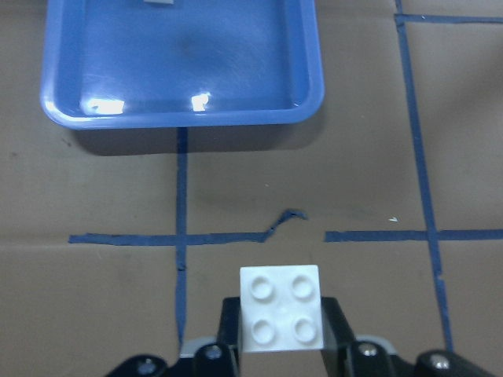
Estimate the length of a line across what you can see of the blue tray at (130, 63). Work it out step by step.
True size ≈ 26.2 cm
Opposite edges: (43, 64), (321, 64)
Apparent size = 321 - 43 = 278 px
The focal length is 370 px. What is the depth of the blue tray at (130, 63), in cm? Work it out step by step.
Depth = focal length · true size / apparent size = 370 · 26.2 / 278 = 34.9 cm
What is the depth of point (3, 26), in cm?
38.6
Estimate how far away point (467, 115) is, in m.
0.379
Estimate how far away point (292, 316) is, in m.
0.143
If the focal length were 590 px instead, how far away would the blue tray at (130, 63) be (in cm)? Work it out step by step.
Depth = focal length · true size / apparent size = 590 · 26.2 / 278 = 55.6 cm
